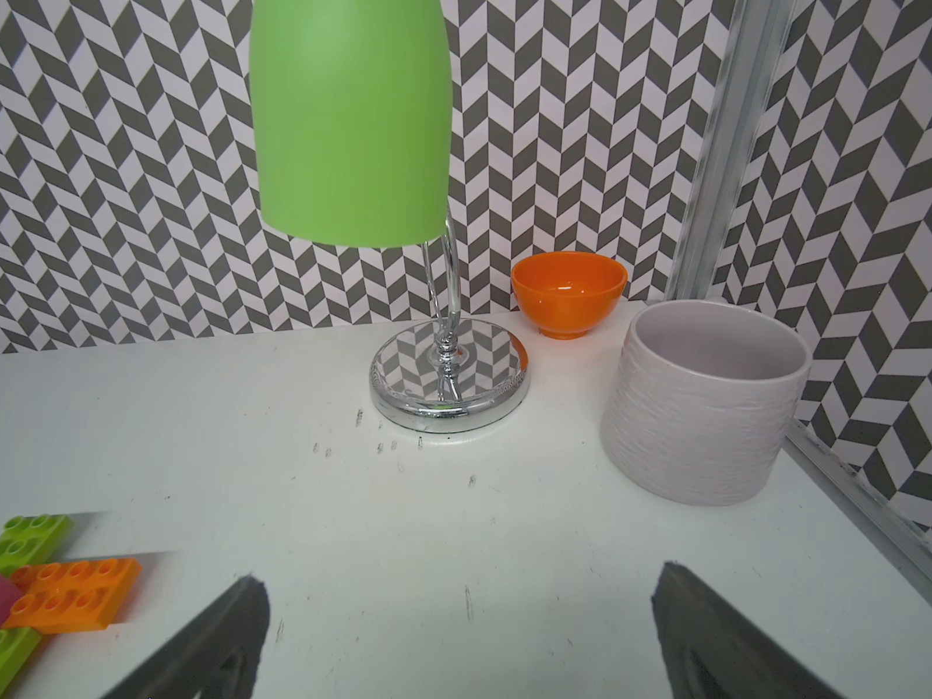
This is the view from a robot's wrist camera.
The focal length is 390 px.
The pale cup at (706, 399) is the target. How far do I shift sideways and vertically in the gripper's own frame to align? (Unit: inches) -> right: 5.7, down: 0.9
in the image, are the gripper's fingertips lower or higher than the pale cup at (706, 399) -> lower
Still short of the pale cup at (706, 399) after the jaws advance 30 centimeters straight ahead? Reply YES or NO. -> NO
